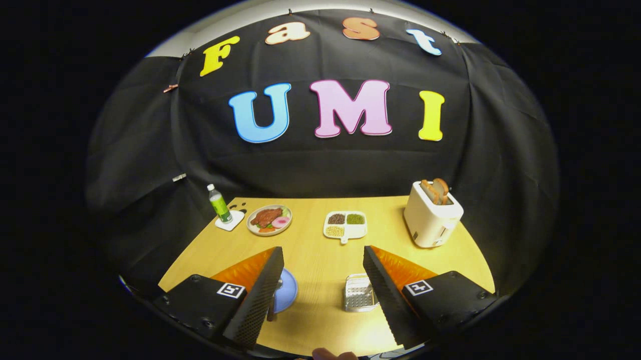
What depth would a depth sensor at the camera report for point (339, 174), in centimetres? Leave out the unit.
79.6

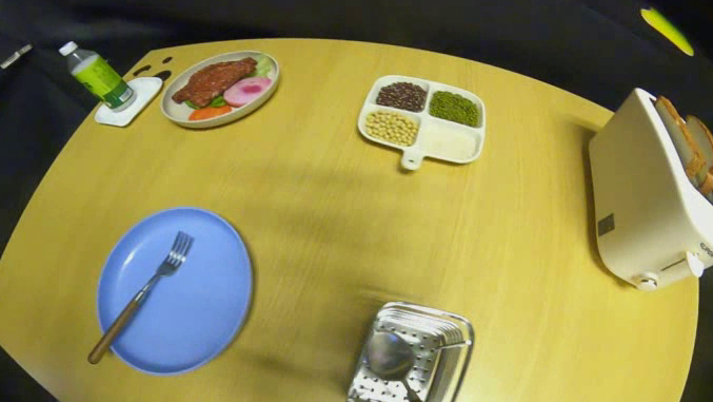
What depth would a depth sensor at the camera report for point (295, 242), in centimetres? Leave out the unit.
36.0

